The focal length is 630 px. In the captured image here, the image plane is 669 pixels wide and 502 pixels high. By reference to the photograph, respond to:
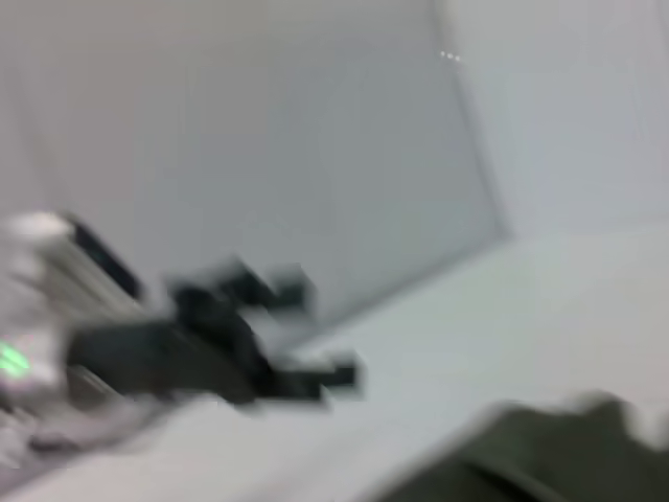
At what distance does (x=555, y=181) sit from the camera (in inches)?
46.15

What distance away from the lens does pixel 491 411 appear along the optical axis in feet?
1.827

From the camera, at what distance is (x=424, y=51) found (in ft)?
3.963

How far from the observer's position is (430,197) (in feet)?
3.935

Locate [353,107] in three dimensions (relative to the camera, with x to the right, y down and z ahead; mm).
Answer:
(22, -251, 1094)

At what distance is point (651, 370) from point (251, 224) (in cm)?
59.8

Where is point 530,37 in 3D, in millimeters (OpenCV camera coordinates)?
(325, -370, 1095)

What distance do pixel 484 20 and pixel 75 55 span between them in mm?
703

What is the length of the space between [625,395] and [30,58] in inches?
29.70

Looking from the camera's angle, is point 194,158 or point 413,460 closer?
point 413,460

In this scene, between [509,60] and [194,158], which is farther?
[509,60]

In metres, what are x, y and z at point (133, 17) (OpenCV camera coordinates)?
(-0.281, -0.318, 0.864)

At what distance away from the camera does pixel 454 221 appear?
1235 mm

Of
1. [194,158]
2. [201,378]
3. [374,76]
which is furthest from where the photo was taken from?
[374,76]

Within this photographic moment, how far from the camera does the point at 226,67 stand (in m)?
0.946

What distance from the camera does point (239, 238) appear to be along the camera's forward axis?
3.110 feet

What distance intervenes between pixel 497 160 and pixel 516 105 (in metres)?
0.122

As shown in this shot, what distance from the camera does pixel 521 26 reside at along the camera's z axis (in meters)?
1.101

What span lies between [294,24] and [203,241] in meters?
0.389

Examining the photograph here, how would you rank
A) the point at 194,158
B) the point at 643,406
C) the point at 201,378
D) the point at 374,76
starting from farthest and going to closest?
the point at 374,76 > the point at 194,158 > the point at 643,406 > the point at 201,378

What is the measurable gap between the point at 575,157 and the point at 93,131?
79.0cm

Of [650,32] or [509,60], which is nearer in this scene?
[650,32]

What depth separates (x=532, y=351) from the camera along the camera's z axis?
2.175 feet
